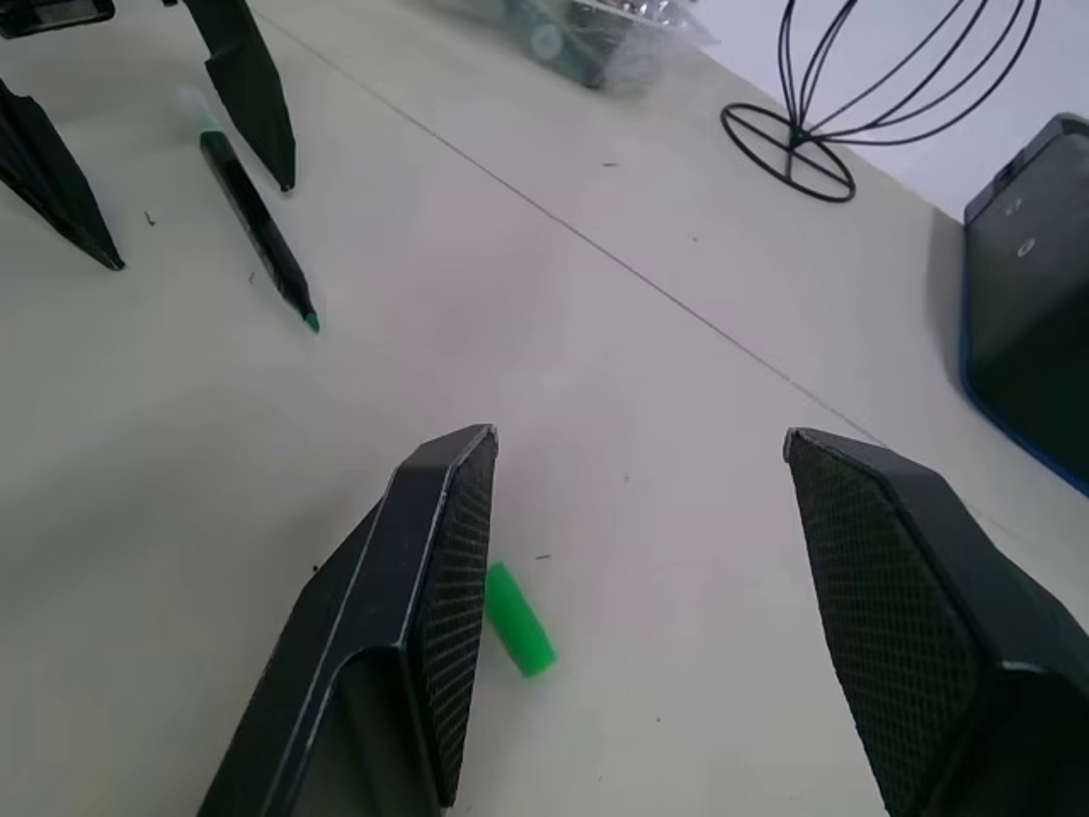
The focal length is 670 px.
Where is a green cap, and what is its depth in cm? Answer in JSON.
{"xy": [519, 622], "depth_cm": 18.6}
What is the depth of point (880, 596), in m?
0.071
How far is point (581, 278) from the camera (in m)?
0.318
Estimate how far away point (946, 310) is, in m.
0.485
